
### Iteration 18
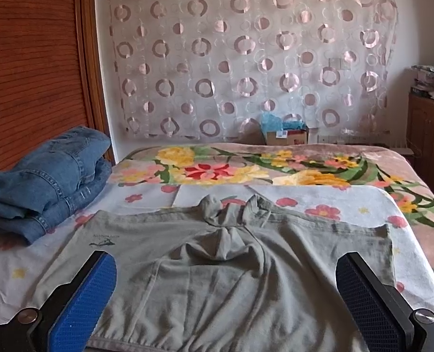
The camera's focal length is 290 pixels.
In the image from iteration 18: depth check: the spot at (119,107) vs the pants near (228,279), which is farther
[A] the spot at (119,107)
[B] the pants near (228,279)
A
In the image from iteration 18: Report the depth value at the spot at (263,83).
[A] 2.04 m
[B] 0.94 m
A

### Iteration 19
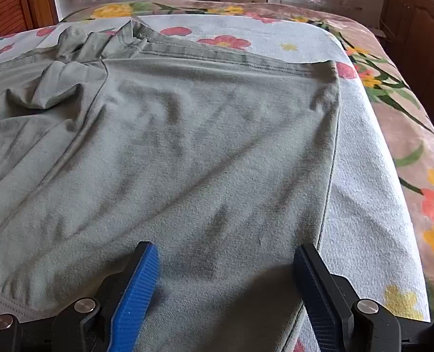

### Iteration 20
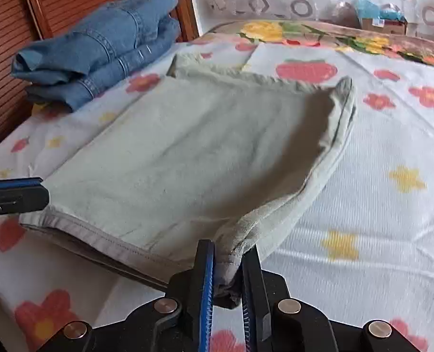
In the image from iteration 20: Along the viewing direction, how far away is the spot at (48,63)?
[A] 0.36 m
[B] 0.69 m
A
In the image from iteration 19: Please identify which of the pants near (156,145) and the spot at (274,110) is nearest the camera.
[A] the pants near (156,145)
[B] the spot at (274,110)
A
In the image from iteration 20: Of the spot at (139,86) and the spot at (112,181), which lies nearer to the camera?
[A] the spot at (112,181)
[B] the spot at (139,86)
A
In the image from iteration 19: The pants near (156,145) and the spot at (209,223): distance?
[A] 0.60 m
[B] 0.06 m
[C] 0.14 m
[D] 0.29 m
B
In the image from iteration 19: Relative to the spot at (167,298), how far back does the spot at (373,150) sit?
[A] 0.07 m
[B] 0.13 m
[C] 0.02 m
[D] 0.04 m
A
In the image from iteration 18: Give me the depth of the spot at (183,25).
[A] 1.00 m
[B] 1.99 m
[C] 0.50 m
B
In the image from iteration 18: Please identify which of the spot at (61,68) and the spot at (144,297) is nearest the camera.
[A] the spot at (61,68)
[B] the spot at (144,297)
B
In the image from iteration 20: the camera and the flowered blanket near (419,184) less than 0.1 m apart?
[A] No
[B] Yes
A
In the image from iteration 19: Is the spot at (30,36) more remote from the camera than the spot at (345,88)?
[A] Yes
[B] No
A
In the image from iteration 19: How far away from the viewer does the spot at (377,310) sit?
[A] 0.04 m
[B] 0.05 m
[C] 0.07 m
C
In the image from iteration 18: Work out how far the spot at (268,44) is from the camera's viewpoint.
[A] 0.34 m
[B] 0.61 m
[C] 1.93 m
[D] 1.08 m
C
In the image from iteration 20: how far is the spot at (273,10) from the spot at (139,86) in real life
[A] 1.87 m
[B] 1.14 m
A
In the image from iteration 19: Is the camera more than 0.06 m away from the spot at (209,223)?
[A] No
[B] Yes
B
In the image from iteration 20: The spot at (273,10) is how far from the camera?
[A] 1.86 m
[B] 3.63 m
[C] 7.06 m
A
